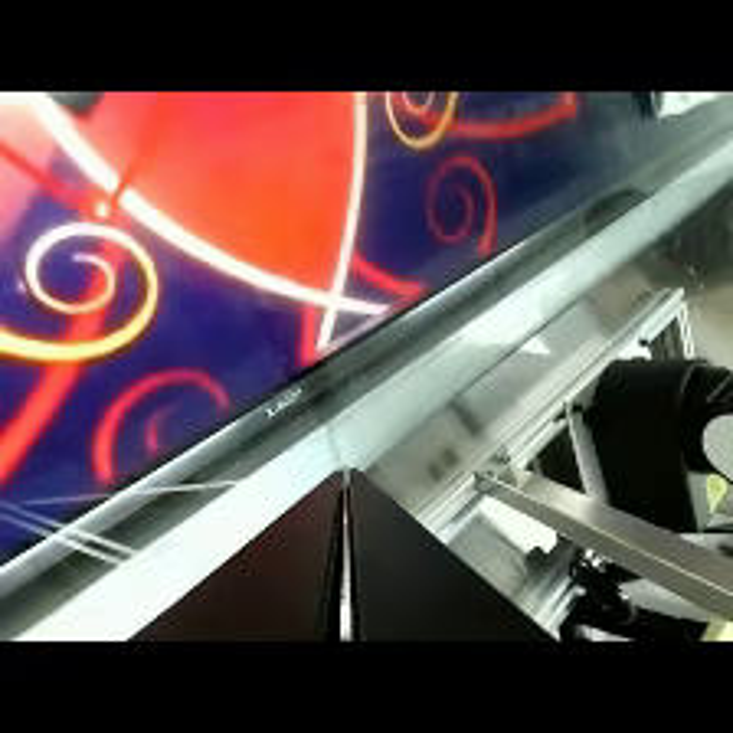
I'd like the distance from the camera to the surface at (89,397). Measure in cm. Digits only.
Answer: 37.5
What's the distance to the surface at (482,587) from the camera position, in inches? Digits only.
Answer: 4.8
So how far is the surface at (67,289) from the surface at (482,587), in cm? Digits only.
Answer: 29.4
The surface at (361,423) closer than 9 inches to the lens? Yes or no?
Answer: no
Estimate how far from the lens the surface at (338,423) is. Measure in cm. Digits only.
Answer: 47.5
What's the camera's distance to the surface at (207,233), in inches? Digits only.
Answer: 16.3
